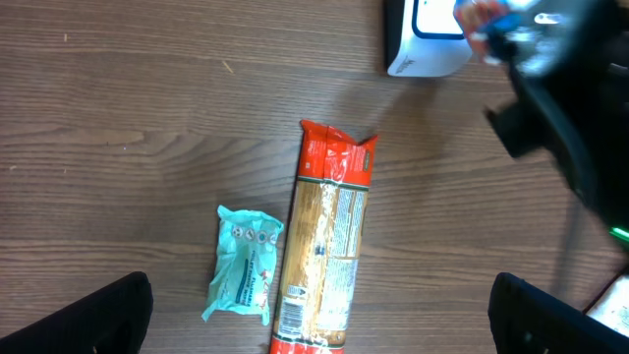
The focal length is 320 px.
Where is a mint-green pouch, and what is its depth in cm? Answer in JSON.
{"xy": [250, 230], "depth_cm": 35.5}
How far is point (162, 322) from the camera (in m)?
0.360
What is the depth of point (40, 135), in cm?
34.1
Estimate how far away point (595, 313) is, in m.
0.441
